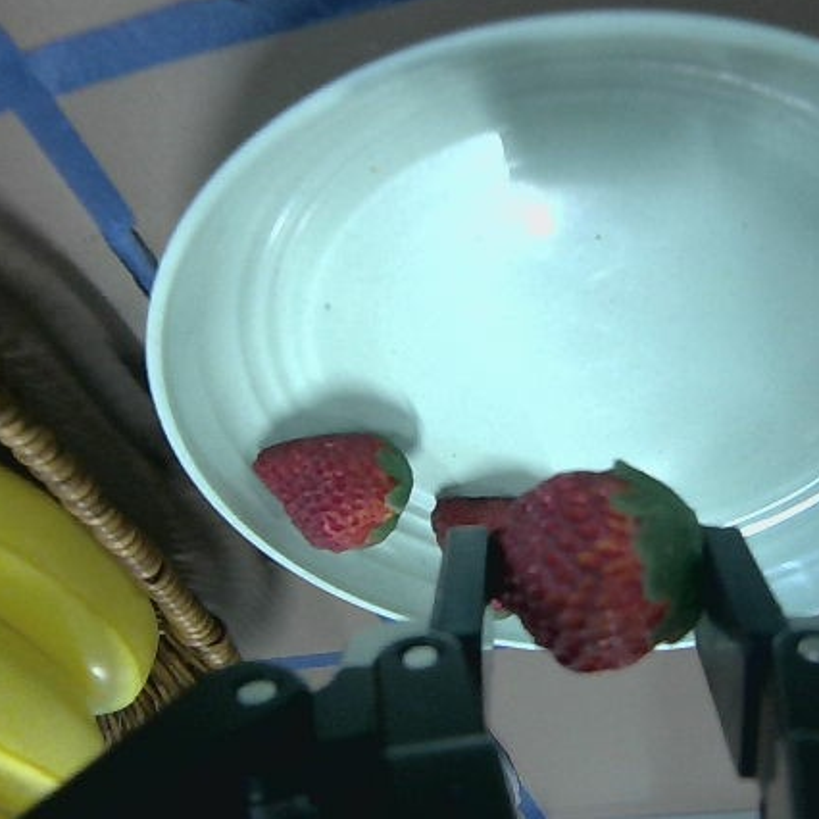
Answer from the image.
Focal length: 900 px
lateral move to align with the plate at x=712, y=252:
1.0 in right
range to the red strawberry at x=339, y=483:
8.6 in
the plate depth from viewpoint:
7.5 in
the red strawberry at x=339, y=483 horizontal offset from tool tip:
2.3 in left
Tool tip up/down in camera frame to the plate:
up
